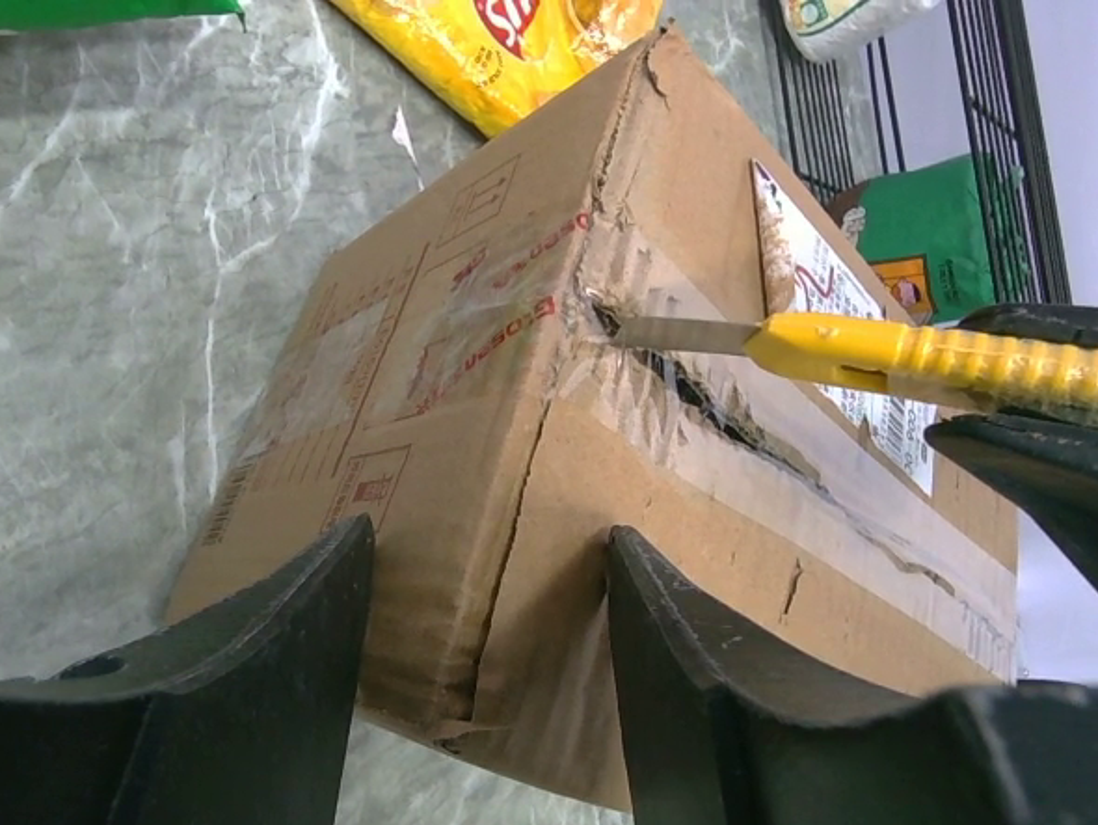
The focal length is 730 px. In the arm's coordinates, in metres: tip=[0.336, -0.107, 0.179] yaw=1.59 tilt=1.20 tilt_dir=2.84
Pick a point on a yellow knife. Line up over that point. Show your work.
Yellow knife: pixel (953, 367)
Where the gripper would land: (489, 538)
Error right in the picture: about 0.035 m
Error up in the picture: about 0.024 m
Picture right, in the arm's axes = (cos(yaw), sin(yaw)) = (cos(1.59), sin(1.59)) = (-0.019, 1.000)
Picture up, in the arm's axes = (-sin(yaw), cos(yaw)) = (-1.000, -0.019)
Move = error right * picture right + error up * picture up = 0.035 * (-0.019, 1.000) + 0.024 * (-1.000, -0.019) = (-0.025, 0.035) m
Target = tip + move = (0.336, -0.107) + (-0.025, 0.035) = (0.311, -0.072) m
Distance to move = sqrt((-0.025)^2 + 0.035^2) = 0.043 m
Lined up already (within 0.02 m)? 0.043 >= 0.02, so no
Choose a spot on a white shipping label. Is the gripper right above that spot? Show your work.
White shipping label: pixel (825, 284)
Where the gripper would land: (489, 538)
Error right in the picture: about 0.099 m
Error up in the picture: about 0.077 m
Picture right, in the arm's axes = (cos(yaw), sin(yaw)) = (cos(1.59), sin(1.59)) = (-0.019, 1.000)
Picture up, in the arm's axes = (-sin(yaw), cos(yaw)) = (-1.000, -0.019)
Move = error right * picture right + error up * picture up = 0.099 * (-0.019, 1.000) + 0.077 * (-1.000, -0.019) = (-0.079, 0.098) m
Target = tip + move = (0.336, -0.107) + (-0.079, 0.098) = (0.257, -0.009) m
Distance to move = sqrt((-0.079)^2 + 0.098^2) = 0.126 m
Lined up (within 0.02 m)? 0.126 >= 0.02, so no
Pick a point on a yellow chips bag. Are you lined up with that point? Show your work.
Yellow chips bag: pixel (494, 56)
Where the gripper would land: (489, 538)
Error right in the picture: about 0.096 m
Error up in the picture: about 0.253 m
Picture right, in the arm's axes = (cos(yaw), sin(yaw)) = (cos(1.59), sin(1.59)) = (-0.019, 1.000)
Picture up, in the arm's axes = (-sin(yaw), cos(yaw)) = (-1.000, -0.019)
Move = error right * picture right + error up * picture up = 0.096 * (-0.019, 1.000) + 0.253 * (-1.000, -0.019) = (-0.255, 0.091) m
Target = tip + move = (0.336, -0.107) + (-0.255, 0.091) = (0.081, -0.016) m
Distance to move = sqrt((-0.255)^2 + 0.091^2) = 0.271 m
Lined up (within 0.02 m)? 0.271 >= 0.02, so no
